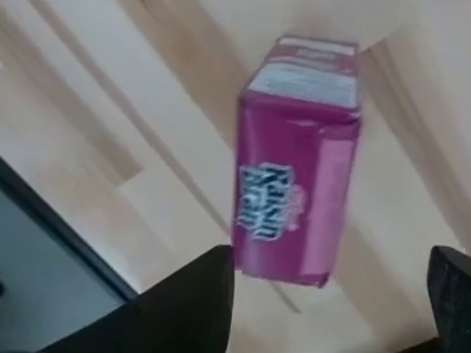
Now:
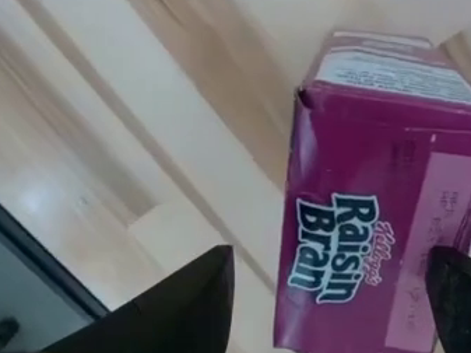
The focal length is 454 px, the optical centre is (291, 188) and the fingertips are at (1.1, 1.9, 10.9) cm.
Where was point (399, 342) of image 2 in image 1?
[311, 270]
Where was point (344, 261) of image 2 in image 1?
[271, 210]
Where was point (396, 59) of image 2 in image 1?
[314, 69]
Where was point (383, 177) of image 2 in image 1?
[293, 154]
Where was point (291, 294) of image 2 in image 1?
[237, 231]
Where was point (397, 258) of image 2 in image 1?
[307, 212]
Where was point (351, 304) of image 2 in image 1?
[277, 241]
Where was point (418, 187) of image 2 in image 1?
[316, 161]
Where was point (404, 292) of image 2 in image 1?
[313, 236]
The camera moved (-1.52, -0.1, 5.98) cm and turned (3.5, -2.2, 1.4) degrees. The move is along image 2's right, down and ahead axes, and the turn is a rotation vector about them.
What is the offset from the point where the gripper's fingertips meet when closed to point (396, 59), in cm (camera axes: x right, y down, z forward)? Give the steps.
Match in image 1: (314, 69)
Lens distortion: small
Corrected for the turn = (314, 69) rotated by (-3.5, 2.2, -1.4) degrees = (329, 97)
Parallax in x = 329 - 396 = -67 px
Pixels from centre = 329 - 291 = 38 px
Depth = (focal length × move right - pixels from centre × move ahead) / parallax = (454 × (-1.52) - 38 × 5.98) / (-67) = (-690.08 - 227.24) / (-67) = -917.32 / (-67) = 13.7 cm
Right of the camera = (x - centre x) × depth / focal length = (396 - 291) × 13.7 / 454 = 3.2 cm
Down from the camera = (y - centre y) × depth / focal length = (59 - 188) × 13.7 / 454 = -3.9 cm
Offset = (right, down, depth) - fingertips = (3.2, -3.9, 13.7) - (1.1, 1.9, 10.9) = (2.1, -5.8, 2.8) cm
Is that point where the fingertips would close? no
